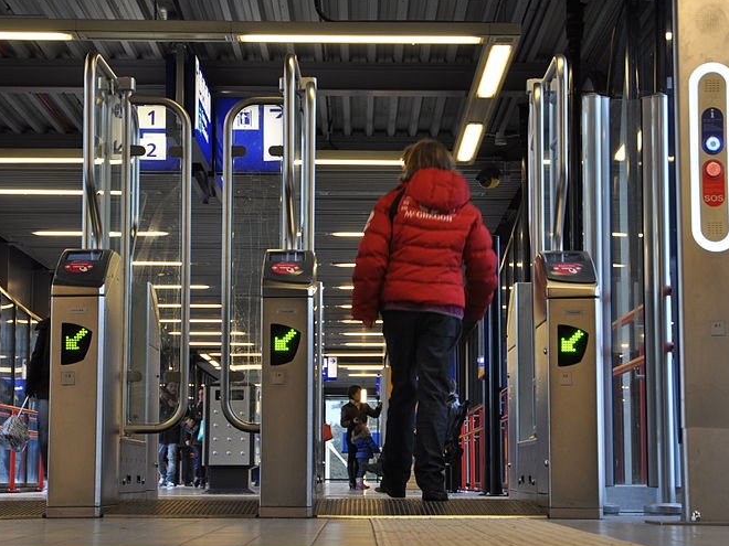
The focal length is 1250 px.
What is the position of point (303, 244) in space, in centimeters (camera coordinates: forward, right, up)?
(739, -36, 17)

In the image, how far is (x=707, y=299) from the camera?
516 cm

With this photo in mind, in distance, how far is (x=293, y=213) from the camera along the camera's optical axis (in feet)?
21.8

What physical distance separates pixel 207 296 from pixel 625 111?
21.6 meters

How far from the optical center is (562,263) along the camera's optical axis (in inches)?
237

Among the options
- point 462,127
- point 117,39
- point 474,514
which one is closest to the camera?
point 474,514

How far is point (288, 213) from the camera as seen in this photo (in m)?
6.61

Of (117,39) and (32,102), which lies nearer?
(117,39)

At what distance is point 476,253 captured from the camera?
6.22 m

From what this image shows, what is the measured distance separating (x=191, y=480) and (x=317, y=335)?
25040 millimetres

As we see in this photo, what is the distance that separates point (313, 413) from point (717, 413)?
1.89m

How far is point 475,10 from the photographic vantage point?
443 inches

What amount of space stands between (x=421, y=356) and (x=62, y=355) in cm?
174

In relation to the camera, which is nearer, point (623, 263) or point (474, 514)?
point (474, 514)

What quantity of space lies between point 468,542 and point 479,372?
17.4 m

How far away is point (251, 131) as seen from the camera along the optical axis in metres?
10.3

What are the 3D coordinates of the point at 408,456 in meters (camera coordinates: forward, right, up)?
(6.17, 0.21, -0.90)

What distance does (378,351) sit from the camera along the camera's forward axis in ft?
134

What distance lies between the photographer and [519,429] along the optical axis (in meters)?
7.55

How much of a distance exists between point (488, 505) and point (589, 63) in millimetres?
6918

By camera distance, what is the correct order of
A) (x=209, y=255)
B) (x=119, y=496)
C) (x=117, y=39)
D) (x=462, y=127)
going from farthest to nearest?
(x=209, y=255)
(x=462, y=127)
(x=117, y=39)
(x=119, y=496)

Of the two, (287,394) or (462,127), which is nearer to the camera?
(287,394)

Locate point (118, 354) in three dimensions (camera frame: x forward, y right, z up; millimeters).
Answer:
(6519, -1278, -425)
